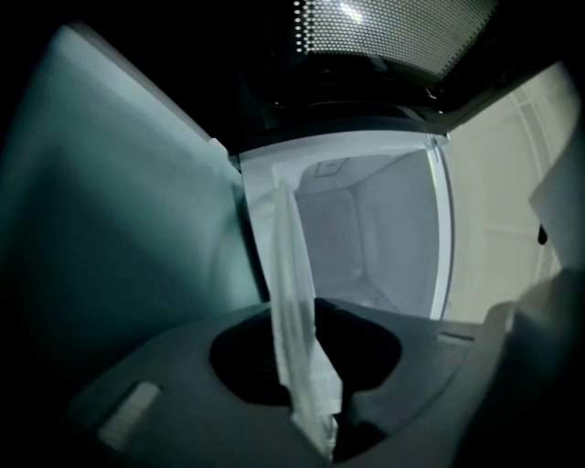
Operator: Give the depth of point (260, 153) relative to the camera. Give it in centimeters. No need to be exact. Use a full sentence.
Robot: Point (260, 153) has a depth from the camera of 11 cm.
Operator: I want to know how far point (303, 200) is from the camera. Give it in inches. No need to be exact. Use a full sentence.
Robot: The range from the camera to point (303, 200) is 16 in.
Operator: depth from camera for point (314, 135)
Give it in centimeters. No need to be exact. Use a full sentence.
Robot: From where the picture was taken, point (314, 135) is about 10 cm away.
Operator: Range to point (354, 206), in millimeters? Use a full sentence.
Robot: Point (354, 206) sits 395 mm from the camera.
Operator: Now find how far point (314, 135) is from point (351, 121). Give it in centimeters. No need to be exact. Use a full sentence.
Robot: Point (351, 121) and point (314, 135) are 3 cm apart.
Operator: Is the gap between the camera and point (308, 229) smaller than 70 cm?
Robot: Yes.
